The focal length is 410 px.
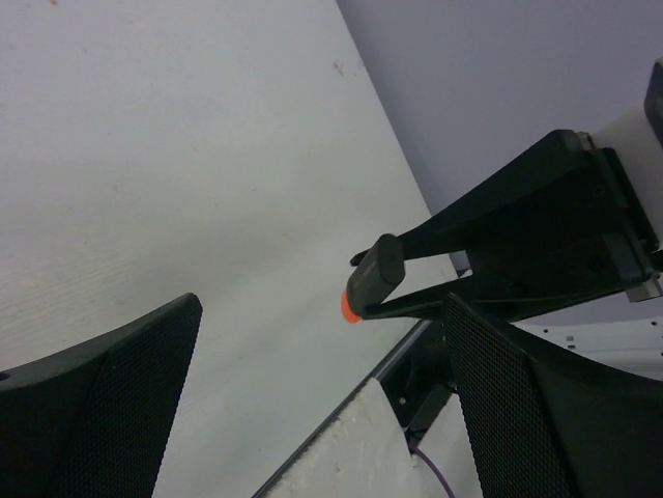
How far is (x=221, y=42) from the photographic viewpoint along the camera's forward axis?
0.51 metres

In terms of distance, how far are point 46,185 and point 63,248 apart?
5.4 cm

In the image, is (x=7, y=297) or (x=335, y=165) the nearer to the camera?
(x=7, y=297)

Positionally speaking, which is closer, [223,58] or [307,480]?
[307,480]

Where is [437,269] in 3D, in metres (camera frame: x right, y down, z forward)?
(0.184, 0.032, 0.748)

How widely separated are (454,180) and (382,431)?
1.613 ft

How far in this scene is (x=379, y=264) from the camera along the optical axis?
0.18 m

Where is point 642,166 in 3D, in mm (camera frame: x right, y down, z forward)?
(130, -37, 171)

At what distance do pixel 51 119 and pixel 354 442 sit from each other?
1.457ft

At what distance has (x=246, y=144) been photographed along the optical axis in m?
0.49

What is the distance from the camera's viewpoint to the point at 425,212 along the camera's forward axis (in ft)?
2.57

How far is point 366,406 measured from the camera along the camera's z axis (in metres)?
0.50

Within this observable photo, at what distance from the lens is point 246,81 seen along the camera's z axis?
1.723 ft

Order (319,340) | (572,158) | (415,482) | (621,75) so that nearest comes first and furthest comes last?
1. (572,158)
2. (319,340)
3. (415,482)
4. (621,75)

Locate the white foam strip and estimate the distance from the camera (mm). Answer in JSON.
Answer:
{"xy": [363, 447], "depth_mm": 476}

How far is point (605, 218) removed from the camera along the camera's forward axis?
17.0 centimetres

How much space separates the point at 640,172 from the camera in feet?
0.56

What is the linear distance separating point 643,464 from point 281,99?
0.58 m
